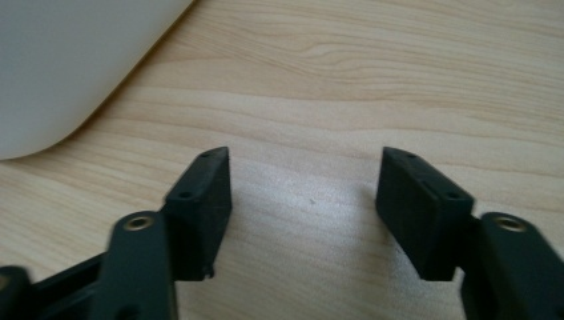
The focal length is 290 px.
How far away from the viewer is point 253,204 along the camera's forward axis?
107 millimetres

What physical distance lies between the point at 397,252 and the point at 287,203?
0.04m

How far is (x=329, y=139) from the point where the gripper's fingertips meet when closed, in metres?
0.02

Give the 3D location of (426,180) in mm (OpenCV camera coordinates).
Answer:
(36, 5, 71)

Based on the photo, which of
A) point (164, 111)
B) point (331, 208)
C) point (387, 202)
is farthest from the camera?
point (164, 111)

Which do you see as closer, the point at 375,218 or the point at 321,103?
the point at 375,218

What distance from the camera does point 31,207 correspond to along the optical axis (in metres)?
0.11

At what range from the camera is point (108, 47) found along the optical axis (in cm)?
11.2

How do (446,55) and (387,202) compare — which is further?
(446,55)

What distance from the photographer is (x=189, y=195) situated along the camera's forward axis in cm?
6.8

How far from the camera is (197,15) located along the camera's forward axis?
162 millimetres

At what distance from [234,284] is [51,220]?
7.2 centimetres

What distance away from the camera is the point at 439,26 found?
15.8 centimetres

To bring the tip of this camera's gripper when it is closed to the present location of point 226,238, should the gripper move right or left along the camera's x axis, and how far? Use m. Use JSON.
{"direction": "left", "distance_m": 0.028}

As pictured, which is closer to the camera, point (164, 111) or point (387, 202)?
point (387, 202)

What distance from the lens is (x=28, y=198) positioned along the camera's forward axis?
0.356ft

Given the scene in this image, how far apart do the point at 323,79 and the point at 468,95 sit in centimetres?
6.8

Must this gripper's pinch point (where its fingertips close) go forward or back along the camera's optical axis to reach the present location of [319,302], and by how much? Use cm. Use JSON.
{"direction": "back", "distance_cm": 2.1}

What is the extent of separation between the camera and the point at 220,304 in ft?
0.30

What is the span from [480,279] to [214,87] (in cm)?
12.1

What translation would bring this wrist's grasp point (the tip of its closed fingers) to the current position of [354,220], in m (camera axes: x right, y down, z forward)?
(0.018, 0.015, -0.008)

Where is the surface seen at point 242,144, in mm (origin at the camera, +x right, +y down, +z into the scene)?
(-16, -6, 120)

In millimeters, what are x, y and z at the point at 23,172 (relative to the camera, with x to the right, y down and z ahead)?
(-103, 5, 114)

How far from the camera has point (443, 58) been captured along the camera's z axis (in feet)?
0.48

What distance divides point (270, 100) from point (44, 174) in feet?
0.32

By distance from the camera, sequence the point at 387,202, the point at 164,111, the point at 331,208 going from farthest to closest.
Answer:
the point at 164,111 → the point at 331,208 → the point at 387,202

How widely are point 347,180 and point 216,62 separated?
0.09 metres
